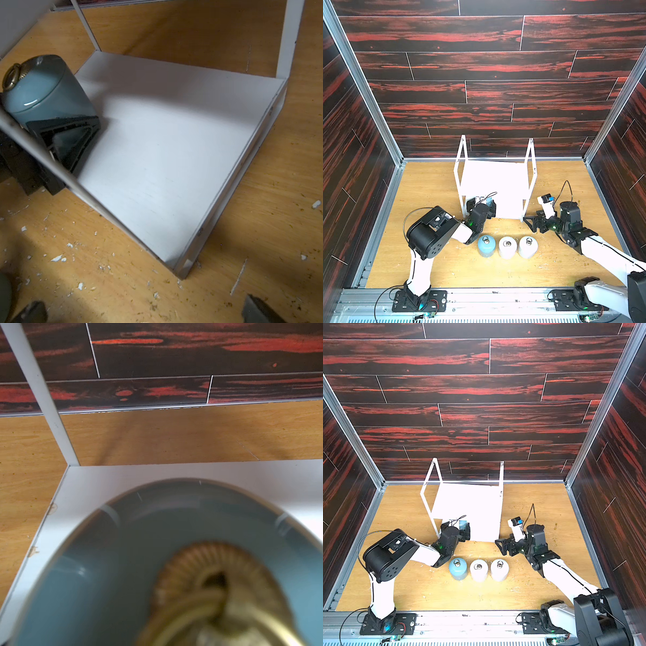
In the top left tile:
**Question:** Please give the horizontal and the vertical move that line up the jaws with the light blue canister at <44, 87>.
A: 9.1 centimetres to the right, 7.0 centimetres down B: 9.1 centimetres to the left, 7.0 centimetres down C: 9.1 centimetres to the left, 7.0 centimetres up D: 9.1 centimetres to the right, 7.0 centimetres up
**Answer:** C

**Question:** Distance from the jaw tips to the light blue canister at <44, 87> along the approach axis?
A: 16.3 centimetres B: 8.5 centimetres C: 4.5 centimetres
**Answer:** A

